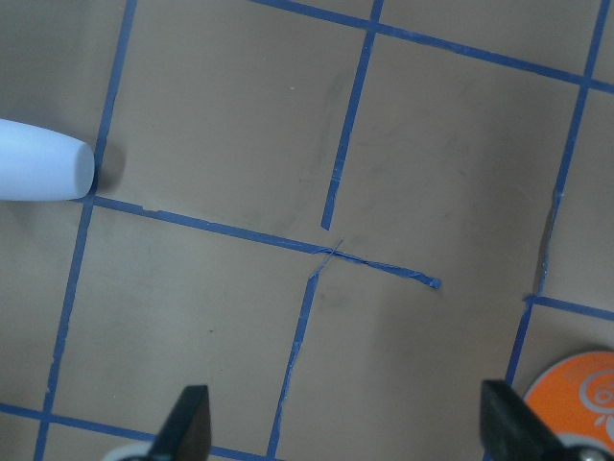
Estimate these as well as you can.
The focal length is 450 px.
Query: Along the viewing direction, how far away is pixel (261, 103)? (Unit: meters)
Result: I'd say 0.459 m.
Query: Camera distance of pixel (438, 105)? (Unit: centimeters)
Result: About 46.6 cm.
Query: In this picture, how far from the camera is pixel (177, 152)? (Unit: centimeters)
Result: Roughly 45.9 cm from the viewpoint.
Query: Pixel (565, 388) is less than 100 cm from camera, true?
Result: yes
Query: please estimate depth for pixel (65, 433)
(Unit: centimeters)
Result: Around 47.4 cm.
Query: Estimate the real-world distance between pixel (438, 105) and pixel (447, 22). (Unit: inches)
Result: That's roughly 3.3 in.
